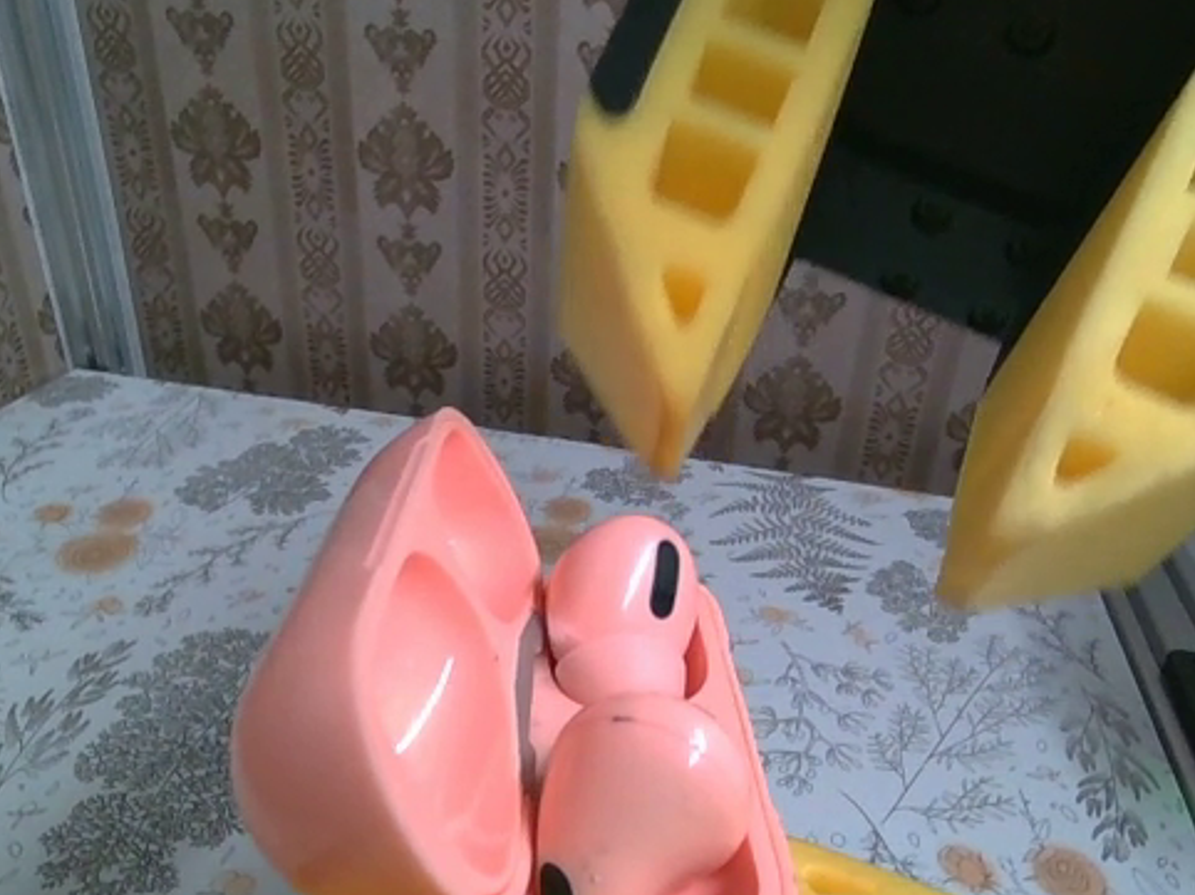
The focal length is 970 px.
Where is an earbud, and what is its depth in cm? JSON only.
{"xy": [645, 806], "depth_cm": 7.1}
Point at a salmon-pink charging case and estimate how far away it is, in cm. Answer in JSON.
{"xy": [388, 752], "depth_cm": 5.9}
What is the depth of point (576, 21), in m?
0.583
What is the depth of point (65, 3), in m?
0.640
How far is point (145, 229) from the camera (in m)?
0.719
